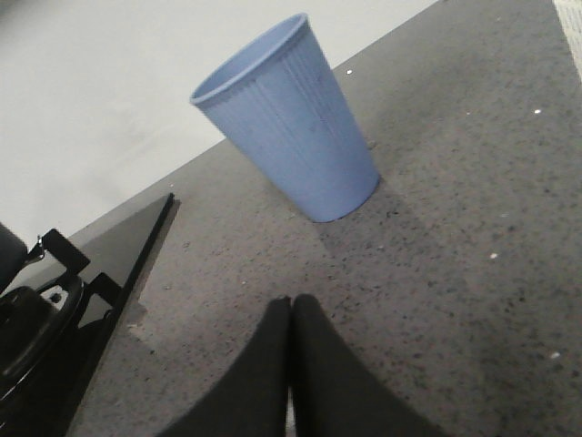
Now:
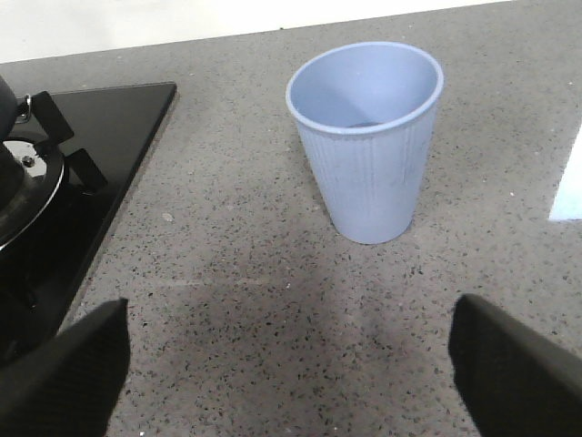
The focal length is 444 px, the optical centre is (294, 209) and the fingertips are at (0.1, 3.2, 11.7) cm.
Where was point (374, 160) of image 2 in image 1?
[274, 106]
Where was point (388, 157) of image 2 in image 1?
[287, 98]
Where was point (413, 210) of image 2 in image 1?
[373, 167]
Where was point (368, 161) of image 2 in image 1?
[270, 109]
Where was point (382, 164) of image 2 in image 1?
[286, 107]
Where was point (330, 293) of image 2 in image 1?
[313, 271]
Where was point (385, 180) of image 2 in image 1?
[301, 126]
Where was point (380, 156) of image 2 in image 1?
[276, 98]
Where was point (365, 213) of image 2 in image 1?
[311, 176]
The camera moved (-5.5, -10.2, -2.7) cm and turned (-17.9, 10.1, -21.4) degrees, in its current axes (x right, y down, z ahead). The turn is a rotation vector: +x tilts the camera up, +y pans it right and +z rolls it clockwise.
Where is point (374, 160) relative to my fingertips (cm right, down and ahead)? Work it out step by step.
Match in image 1: (274, 106)
Lens distortion: small
Without the rotation = (274, 106) rotated by (17.9, -10.1, 21.4) degrees = (261, -74)
Disparity in y = -74 - 160 = -234 px
Pixels from centre = -74 - 209 = -283 px
Depth = (focal length * move down - pixels from centre * move ahead) / disparity = (444 * (-10.2) - (-283) * (-2.7)) / (-234) = (-4528.8 - 764.1) / (-234) = -5292.9 / (-234) = 22.6 cm
Right of the camera = (x - centre x) * depth / focal length = (374 - 294) * 22.6 / 444 = 4.1 cm
Down from the camera = (y - centre y) * depth / focal length = (160 - 209) * 22.6 / 444 = -2.5 cm
From the fingertips = (right, down, depth) - fingertips = (4.1, -2.5, 22.6) - (0.1, 3.2, 11.7) = (4.0, -5.7, 10.9) cm
Between the fingers? no
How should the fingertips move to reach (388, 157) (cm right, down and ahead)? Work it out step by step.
Match in image 1: (287, 98)
Lens distortion: small
Without the rotation = (287, 98) rotated by (17.9, -10.1, 21.4) degrees = (279, -76)
Disparity in y = -76 - 157 = -233 px
Pixels from centre = -76 - 209 = -285 px
Depth = (focal length * move down - pixels from centre * move ahead) / disparity = (444 * (-10.2) - (-285) * (-2.7)) / (-233) = (-4528.8 - 769.5) / (-233) = -5298.3 / (-233) = 22.7 cm
Right of the camera = (x - centre x) * depth / focal length = (388 - 294) * 22.7 / 444 = 4.8 cm
Down from the camera = (y - centre y) * depth / focal length = (157 - 209) * 22.7 / 444 = -2.7 cm
From the fingertips = (right, down, depth) - fingertips = (4.8, -2.7, 22.7) - (0.1, 3.2, 11.7) = (4.7, -5.9, 11.0) cm
Between the fingers? no
